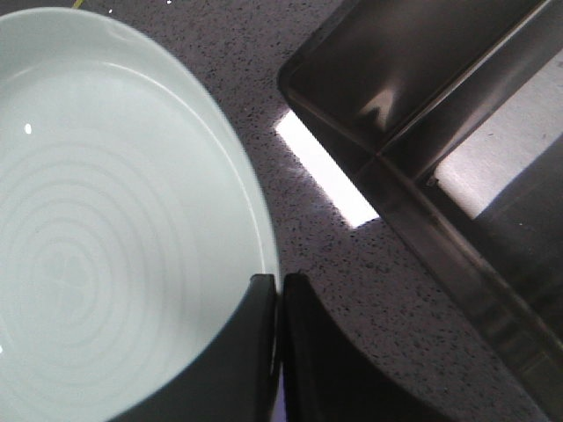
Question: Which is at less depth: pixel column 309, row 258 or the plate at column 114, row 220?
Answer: The plate at column 114, row 220.

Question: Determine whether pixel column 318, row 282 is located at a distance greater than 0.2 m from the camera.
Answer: Yes.

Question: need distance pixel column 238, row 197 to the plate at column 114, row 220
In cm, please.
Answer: 4.8 cm.

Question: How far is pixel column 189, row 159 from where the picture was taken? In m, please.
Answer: 0.151 m.

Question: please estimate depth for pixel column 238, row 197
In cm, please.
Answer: 14.7 cm.

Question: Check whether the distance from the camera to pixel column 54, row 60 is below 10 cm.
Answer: No.

